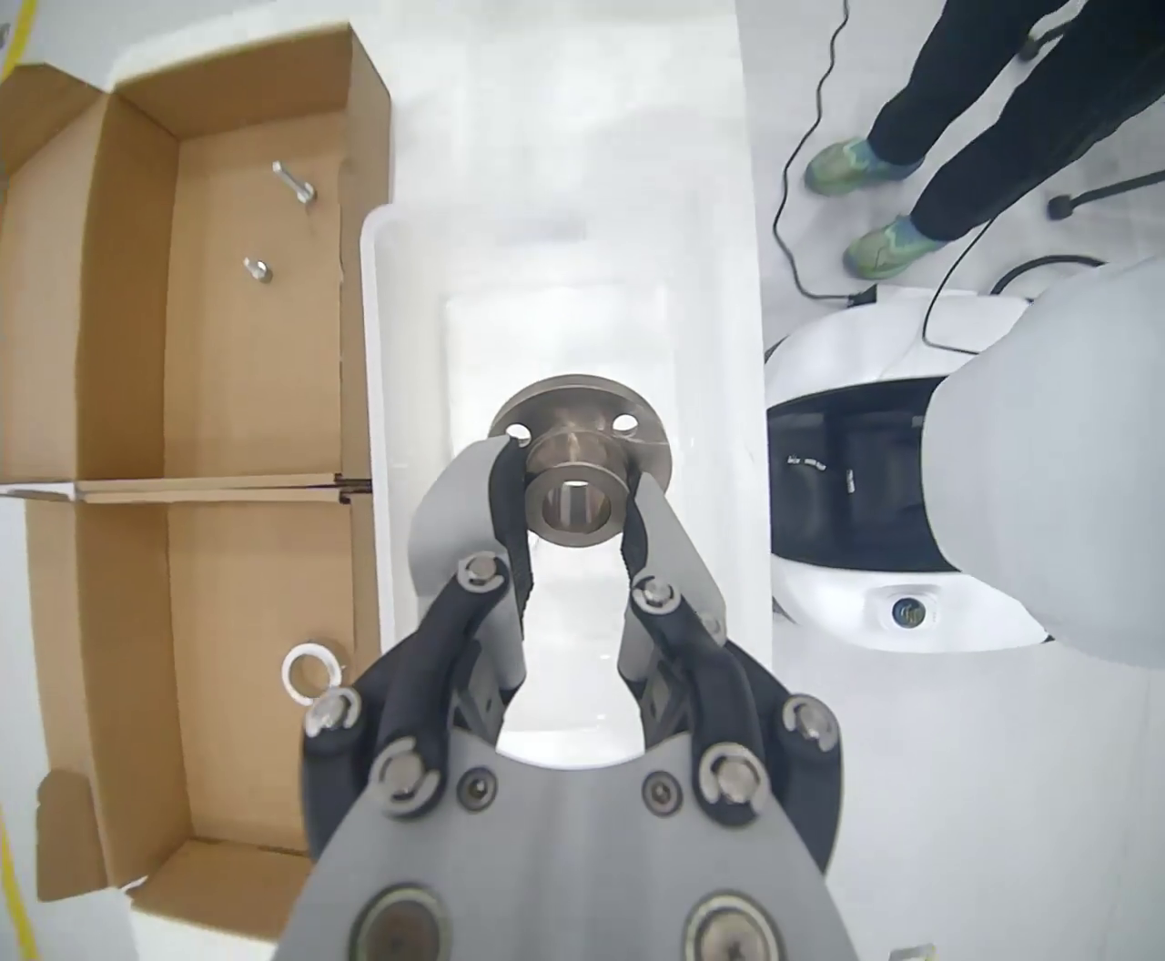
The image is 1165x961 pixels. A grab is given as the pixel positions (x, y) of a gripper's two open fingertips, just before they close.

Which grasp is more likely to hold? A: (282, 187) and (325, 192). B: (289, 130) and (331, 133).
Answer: A

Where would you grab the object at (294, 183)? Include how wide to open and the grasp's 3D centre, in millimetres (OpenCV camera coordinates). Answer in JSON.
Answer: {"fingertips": [[284, 219], [324, 163]], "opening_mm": 55, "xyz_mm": [-211, -236, 333]}

